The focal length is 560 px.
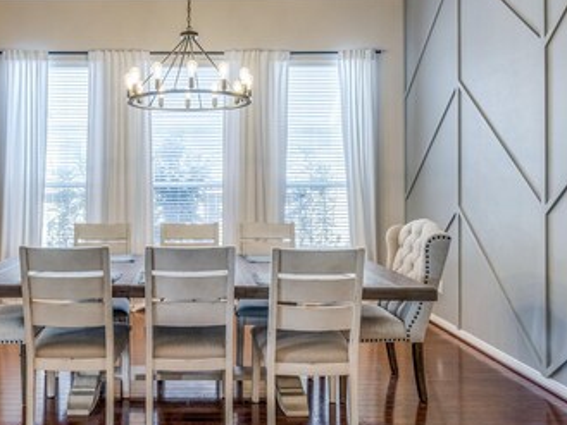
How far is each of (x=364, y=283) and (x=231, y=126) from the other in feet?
9.68

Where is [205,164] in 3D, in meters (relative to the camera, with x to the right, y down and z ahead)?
(-0.80, -0.50, 5.66)

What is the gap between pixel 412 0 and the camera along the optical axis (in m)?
5.58

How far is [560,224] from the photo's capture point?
3531 millimetres

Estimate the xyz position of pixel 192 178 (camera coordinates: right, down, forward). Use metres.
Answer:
(-0.94, -0.36, 5.65)

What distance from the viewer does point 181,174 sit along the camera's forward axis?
563 centimetres

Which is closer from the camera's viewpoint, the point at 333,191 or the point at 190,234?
the point at 190,234

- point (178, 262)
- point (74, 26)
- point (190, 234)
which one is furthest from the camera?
point (74, 26)

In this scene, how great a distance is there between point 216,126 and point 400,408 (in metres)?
3.30

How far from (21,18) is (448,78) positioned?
13.7ft

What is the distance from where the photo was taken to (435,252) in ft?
11.0

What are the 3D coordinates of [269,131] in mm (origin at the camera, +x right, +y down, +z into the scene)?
(-152, -824, 5617)

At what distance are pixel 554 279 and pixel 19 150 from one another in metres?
4.64

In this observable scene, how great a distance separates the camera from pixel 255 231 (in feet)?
14.4

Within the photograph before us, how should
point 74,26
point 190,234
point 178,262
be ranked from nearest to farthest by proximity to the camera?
point 178,262
point 190,234
point 74,26

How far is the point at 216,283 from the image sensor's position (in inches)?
106

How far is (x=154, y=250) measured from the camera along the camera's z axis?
2.61 metres

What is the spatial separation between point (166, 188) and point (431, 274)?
3081 mm

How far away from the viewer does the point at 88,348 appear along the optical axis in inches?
110

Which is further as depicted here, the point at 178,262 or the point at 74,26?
the point at 74,26

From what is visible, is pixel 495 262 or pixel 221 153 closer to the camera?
pixel 495 262

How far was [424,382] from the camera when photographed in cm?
348

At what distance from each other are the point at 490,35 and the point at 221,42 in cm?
256
